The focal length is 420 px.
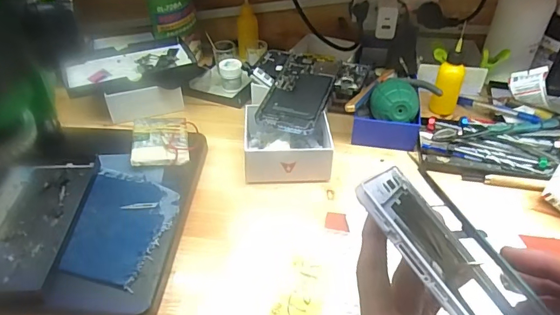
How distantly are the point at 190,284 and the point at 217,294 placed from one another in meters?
0.030

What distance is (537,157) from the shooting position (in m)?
0.504

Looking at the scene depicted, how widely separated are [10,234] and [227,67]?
1.156 feet

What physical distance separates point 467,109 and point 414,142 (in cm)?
13.2

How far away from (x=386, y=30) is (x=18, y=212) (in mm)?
513

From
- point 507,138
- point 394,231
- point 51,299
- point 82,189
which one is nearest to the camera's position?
point 394,231

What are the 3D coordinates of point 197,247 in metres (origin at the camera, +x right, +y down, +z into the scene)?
(-0.083, 0.090, 0.424)

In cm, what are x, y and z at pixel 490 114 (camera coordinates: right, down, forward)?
(29.2, -6.0, 58.9)

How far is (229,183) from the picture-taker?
19.61 inches

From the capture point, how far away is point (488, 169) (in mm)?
498

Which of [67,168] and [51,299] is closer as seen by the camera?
[51,299]

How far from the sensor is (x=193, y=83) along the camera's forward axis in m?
0.632

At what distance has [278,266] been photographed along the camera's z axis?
39.3 centimetres

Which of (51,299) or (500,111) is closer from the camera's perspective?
(51,299)

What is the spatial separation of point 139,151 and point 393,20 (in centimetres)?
39.2

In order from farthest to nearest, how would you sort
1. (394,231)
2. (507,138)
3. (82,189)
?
(507,138), (82,189), (394,231)

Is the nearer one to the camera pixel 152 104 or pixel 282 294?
pixel 282 294

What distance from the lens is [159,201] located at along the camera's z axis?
436 mm

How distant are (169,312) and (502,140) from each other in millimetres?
433

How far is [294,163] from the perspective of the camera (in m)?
0.480

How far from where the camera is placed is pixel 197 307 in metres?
0.374

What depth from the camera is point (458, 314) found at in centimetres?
16.6

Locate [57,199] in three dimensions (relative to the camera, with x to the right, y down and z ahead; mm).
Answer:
(-222, 42, 423)
